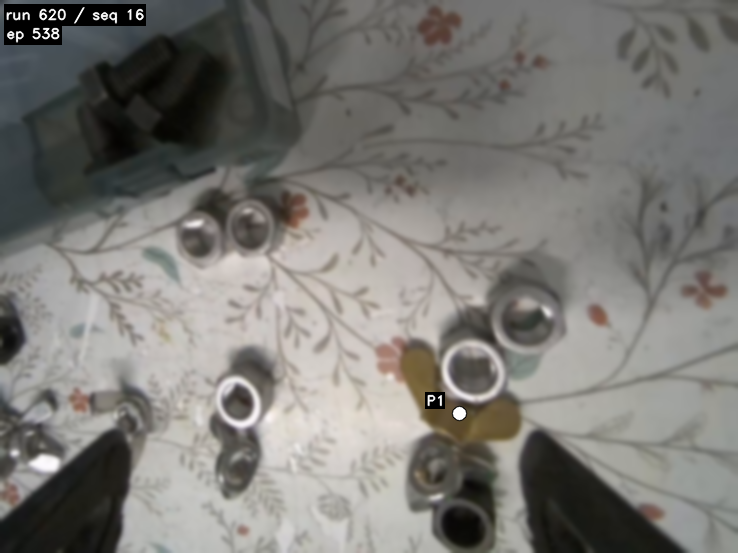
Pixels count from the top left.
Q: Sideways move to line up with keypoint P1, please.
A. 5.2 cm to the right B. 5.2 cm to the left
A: A.
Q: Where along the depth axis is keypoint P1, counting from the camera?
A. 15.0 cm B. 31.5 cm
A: A.
